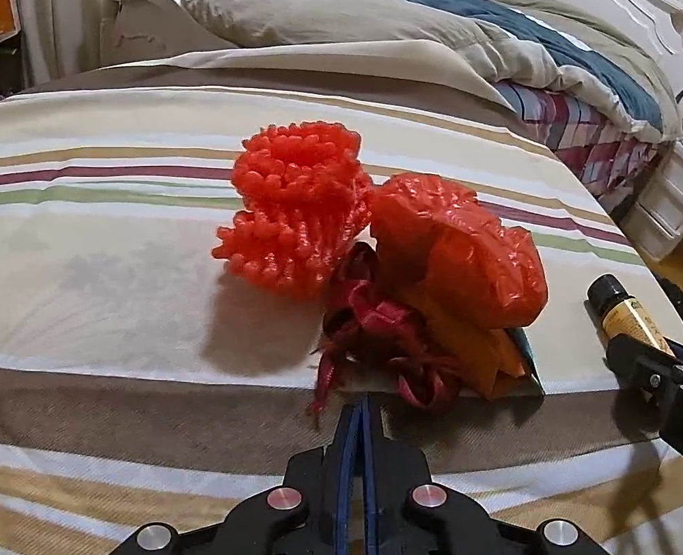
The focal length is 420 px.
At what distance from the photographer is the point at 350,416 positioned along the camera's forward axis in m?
0.113

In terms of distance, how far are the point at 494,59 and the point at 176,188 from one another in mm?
446

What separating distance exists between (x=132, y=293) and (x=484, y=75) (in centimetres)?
48.3

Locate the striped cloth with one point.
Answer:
[12, 263]

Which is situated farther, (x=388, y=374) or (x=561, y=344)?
(x=561, y=344)

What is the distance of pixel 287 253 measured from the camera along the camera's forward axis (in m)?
0.122

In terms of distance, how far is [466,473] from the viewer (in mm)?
119

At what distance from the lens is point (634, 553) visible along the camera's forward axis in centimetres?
10.0

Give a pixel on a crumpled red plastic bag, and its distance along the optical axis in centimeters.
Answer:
(463, 263), 12.3 centimeters

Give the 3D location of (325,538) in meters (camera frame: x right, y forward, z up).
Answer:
(-0.003, 0.068, -0.049)

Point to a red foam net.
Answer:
(296, 212)

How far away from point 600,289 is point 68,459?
234 mm

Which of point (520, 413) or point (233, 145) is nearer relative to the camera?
point (520, 413)

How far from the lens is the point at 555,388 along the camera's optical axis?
14.9 centimetres

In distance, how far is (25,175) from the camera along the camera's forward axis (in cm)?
18.2

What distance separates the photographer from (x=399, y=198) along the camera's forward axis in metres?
0.135

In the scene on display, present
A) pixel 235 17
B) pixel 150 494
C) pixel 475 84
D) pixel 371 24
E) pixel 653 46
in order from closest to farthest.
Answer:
1. pixel 150 494
2. pixel 475 84
3. pixel 371 24
4. pixel 235 17
5. pixel 653 46

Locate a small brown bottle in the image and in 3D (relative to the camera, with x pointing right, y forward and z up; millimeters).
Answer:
(623, 315), at (133, 165, -15)

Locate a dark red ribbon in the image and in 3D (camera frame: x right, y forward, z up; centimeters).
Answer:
(388,332), at (1.5, 13.0, -1.7)

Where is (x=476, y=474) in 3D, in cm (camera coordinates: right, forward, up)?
(4.3, 11.9, -6.3)

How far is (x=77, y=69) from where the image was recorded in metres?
1.373

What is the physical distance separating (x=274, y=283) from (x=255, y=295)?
1.32 inches
